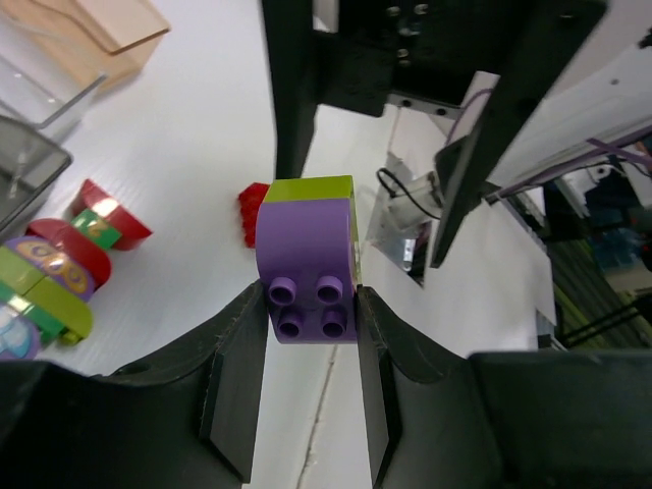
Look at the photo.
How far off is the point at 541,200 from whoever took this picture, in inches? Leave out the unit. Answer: 47.1
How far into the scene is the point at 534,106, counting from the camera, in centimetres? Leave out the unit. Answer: 16.2
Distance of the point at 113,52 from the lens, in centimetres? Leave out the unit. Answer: 32.3
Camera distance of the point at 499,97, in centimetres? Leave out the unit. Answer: 16.2
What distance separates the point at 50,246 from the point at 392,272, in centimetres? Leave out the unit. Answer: 41.3
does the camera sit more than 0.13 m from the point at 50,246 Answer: Yes.
